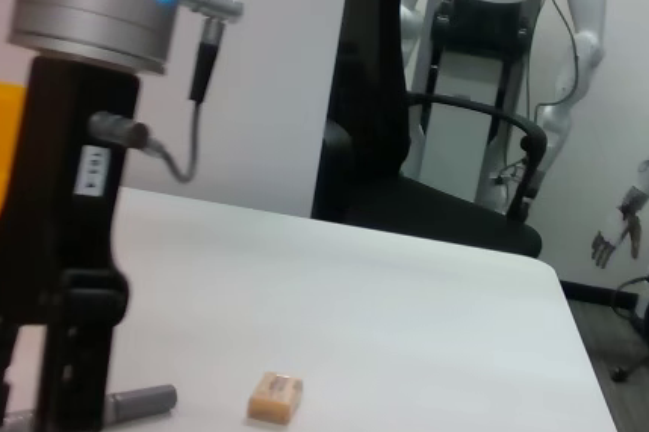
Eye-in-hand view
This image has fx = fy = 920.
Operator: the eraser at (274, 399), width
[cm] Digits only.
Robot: 2.3
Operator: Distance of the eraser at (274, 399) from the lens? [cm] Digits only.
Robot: 47.6
